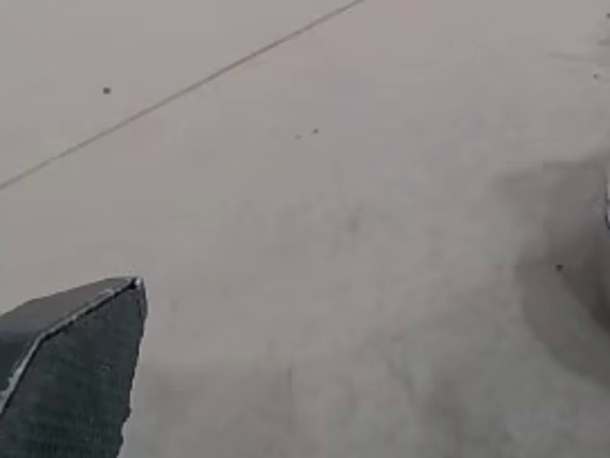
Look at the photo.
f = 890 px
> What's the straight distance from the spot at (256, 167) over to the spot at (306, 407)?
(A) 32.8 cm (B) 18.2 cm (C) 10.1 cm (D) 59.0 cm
C
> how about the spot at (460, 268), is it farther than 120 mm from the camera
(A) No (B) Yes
B
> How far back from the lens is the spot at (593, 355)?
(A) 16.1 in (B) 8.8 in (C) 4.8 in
B
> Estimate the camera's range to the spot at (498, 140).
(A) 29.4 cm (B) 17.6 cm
A
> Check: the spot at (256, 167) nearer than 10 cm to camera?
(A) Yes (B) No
B
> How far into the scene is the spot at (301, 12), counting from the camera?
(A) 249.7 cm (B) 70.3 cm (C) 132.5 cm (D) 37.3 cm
D
